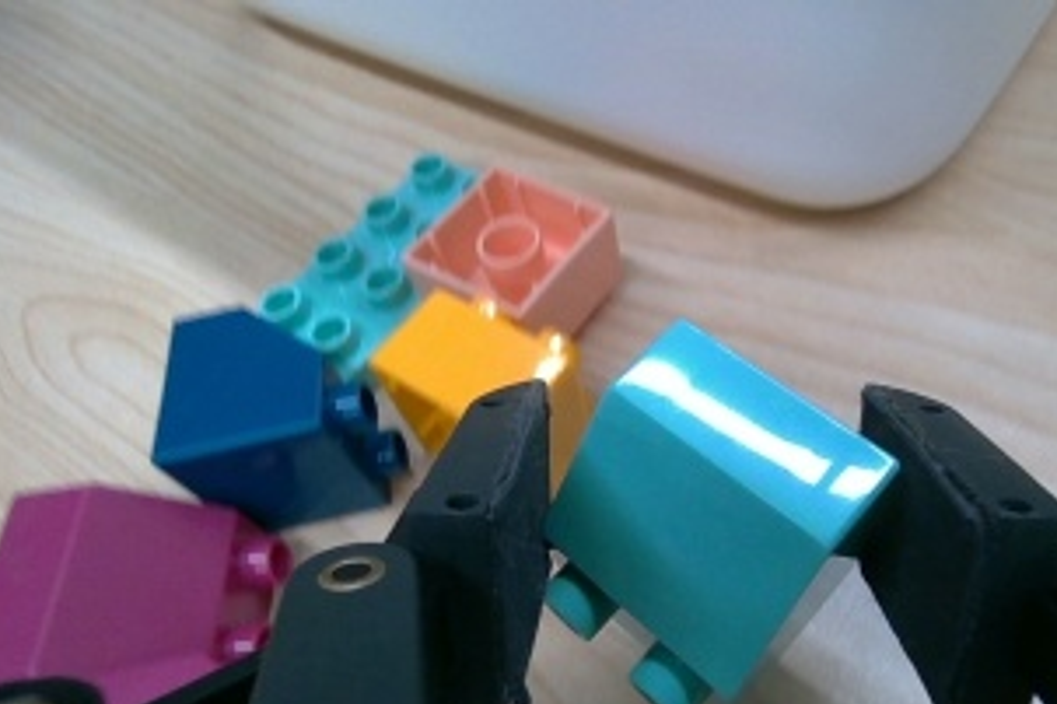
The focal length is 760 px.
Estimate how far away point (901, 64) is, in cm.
13.9
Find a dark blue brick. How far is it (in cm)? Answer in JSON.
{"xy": [260, 411], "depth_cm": 12.7}
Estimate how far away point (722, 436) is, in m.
0.085
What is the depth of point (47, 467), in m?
0.164
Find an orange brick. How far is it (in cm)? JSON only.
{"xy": [456, 359], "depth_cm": 12.8}
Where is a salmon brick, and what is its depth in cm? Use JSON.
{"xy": [519, 250], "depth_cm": 16.1}
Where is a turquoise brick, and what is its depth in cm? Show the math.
Location: (726, 502)
Edges: (582, 447), (798, 597)
Apparent span = √((798 − 582)² + (597 − 447)²) = 263 px
Actual span ≈ 3.0 cm
Distance = focal length × actual span / apparent span = 760 × 3.0 / 263 = 8.7 cm
